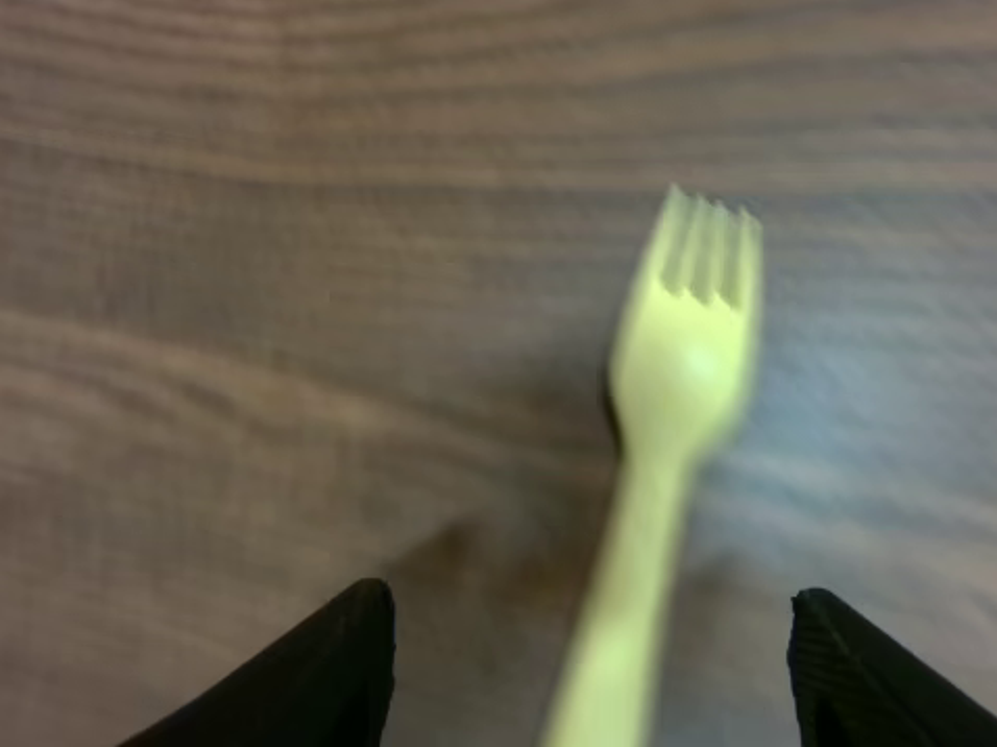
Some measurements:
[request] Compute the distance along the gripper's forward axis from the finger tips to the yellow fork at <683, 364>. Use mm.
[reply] 58
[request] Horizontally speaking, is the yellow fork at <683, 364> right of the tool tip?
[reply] yes
